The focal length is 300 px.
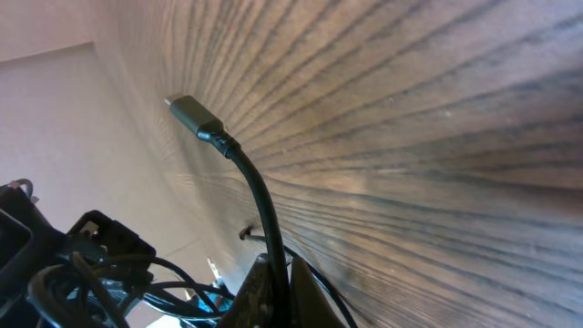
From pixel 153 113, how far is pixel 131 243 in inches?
10.74

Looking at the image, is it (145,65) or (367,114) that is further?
(145,65)

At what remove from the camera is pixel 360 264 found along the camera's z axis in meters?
0.146

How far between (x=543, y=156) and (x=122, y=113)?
96.2 centimetres

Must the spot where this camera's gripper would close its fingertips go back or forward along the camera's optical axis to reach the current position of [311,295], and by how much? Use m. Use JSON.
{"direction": "back", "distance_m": 0.028}

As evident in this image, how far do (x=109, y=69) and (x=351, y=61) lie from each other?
32.64 inches

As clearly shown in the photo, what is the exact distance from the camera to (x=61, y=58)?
0.763m

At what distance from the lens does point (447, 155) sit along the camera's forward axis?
79 mm

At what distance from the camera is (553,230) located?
66 millimetres

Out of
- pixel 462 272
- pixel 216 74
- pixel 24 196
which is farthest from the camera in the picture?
pixel 24 196

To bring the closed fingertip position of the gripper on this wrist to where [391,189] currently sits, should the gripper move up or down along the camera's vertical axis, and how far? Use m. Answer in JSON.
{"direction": "up", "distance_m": 0.026}

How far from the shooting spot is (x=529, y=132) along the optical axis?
2.40 inches

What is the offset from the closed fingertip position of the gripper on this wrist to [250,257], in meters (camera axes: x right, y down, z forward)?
(-0.047, 0.082, 0.269)

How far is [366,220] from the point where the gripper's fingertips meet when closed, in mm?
45

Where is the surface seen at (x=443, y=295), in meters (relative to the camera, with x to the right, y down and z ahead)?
(0.056, 0.048, 0.106)

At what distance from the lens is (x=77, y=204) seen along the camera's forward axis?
31.65 inches

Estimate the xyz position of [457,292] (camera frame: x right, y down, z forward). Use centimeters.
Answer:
(5.7, 4.4, 10.0)

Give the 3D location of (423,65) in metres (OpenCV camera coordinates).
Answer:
(0.033, -0.024, 0.073)

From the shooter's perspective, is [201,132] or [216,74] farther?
[216,74]

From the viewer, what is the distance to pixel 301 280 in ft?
0.243

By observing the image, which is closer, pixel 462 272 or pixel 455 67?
pixel 455 67

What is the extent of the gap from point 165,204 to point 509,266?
36.91 inches

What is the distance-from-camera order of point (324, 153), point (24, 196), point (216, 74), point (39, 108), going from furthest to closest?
point (39, 108) > point (24, 196) > point (216, 74) > point (324, 153)

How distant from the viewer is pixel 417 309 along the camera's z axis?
4.87 inches

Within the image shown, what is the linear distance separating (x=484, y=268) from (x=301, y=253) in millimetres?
134

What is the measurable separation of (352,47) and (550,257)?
7.4 cm

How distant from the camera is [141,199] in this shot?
87.7 centimetres
